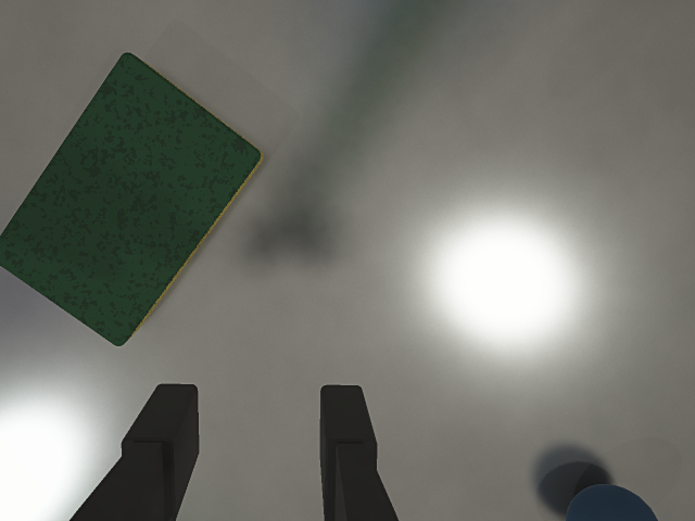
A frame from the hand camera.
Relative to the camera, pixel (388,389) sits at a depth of 29 cm.
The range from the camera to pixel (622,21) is 27 cm.
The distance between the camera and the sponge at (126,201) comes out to 24 cm.
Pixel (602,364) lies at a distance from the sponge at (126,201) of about 25 cm.
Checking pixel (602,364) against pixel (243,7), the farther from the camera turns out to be pixel (602,364).
